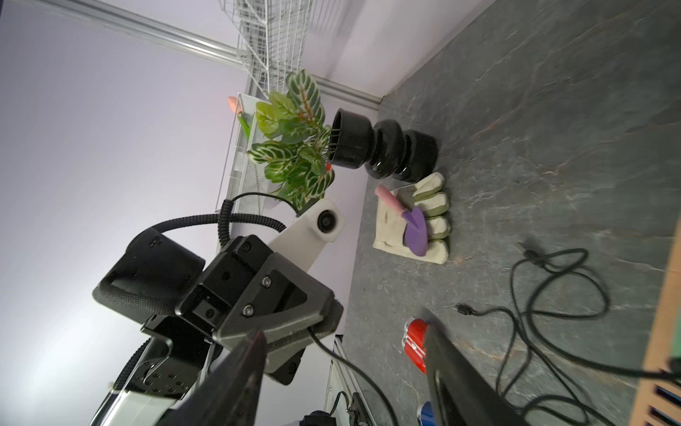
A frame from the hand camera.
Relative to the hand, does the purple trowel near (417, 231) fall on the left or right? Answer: right
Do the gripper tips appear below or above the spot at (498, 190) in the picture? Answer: below
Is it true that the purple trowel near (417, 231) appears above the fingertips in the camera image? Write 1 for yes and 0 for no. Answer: 1
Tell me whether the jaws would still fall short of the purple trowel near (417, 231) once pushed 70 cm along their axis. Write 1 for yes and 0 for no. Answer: 0
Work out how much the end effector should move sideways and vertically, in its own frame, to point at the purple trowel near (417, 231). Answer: 12.9 cm right; 13.6 cm down
